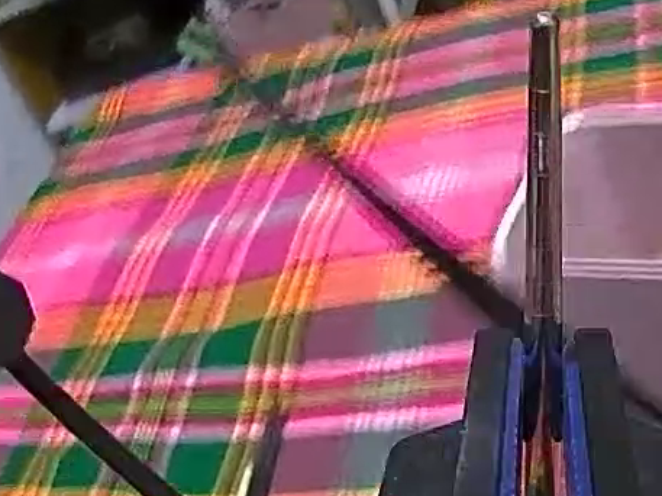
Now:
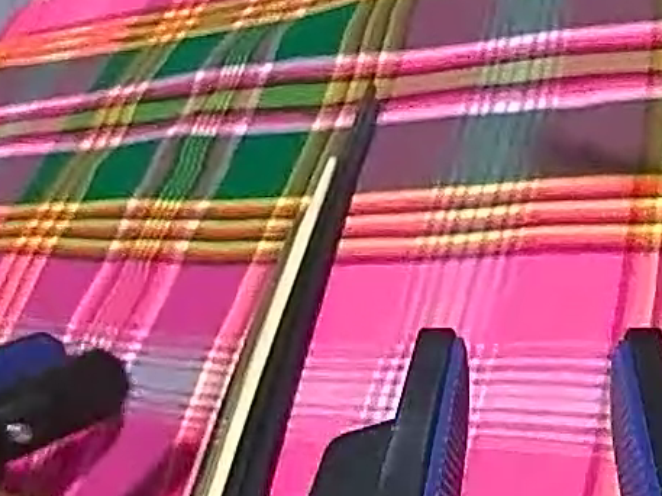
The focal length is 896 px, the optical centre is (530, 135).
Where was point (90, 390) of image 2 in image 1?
out of view
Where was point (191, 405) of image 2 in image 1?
out of view
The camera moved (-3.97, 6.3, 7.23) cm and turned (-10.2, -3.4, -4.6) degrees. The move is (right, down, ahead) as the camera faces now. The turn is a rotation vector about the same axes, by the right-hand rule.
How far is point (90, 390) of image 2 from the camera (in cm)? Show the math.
In image 1: out of view, so can't triangulate
Estimated depth ≈ 20.0 cm
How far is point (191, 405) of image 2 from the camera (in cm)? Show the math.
In image 1: out of view, so can't triangulate
Estimated depth ≈ 26.4 cm
